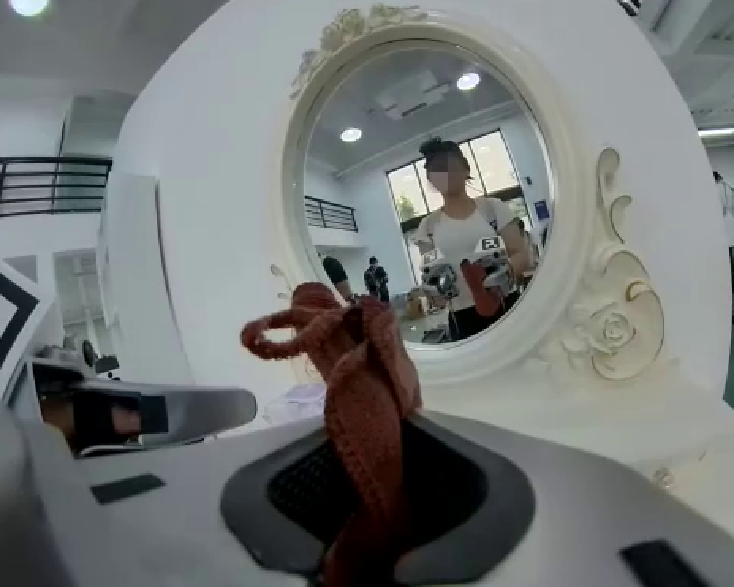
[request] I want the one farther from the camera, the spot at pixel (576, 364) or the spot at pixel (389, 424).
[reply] spot at pixel (576, 364)
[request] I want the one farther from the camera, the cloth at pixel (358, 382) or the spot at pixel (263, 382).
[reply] spot at pixel (263, 382)
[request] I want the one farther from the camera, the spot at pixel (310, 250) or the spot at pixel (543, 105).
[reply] spot at pixel (310, 250)
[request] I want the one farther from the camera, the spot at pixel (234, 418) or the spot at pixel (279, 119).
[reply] spot at pixel (279, 119)
